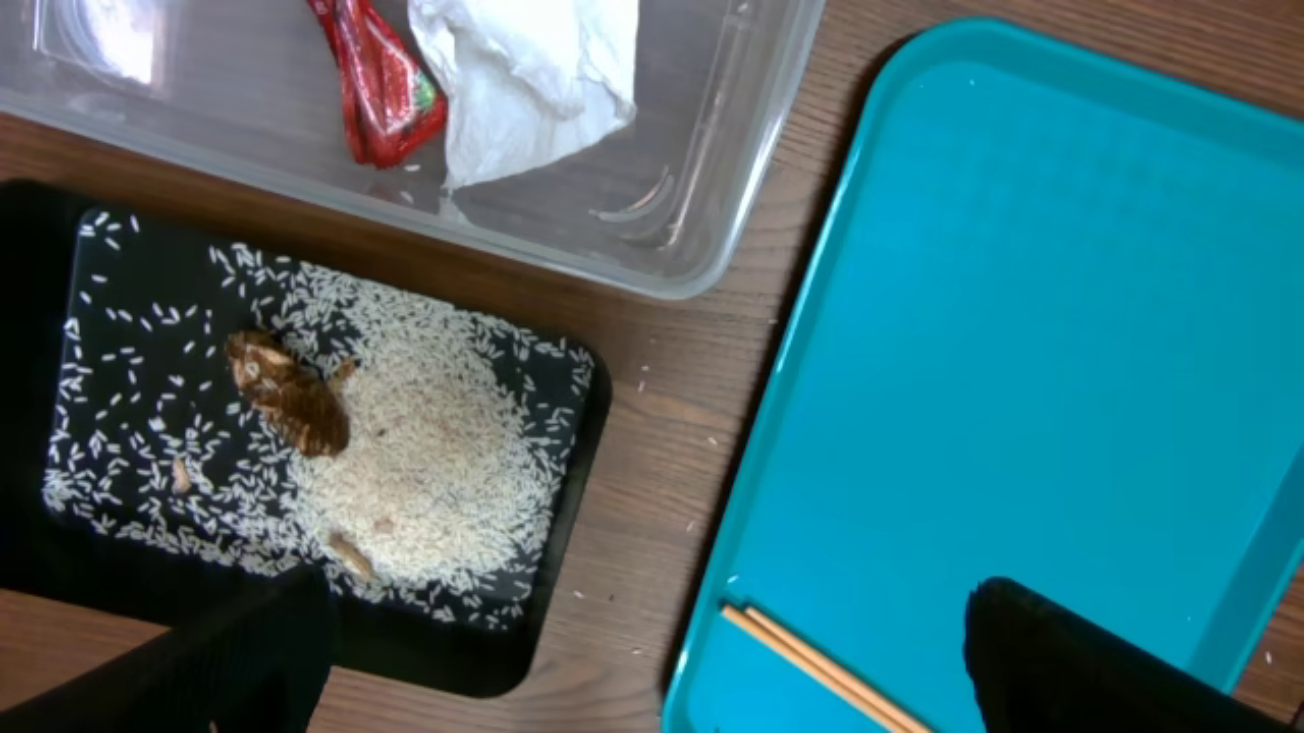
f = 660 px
### What depth would a depth sensor at the camera report for the red wrapper located at (396, 104) (cm)? Just the number.
27.6

### Next: the white napkin located at (532, 58) or the black tray located at (84, 569), which is closer to the camera?
white napkin

### Whats the length of the brown scrap located at (296, 400)
Answer in cm. Just the number.
7.3

### How far apart, point to point, are the red wrapper located at (396, 104) and the brown scrap located at (296, 400) (cm)? Just the number.
14.1

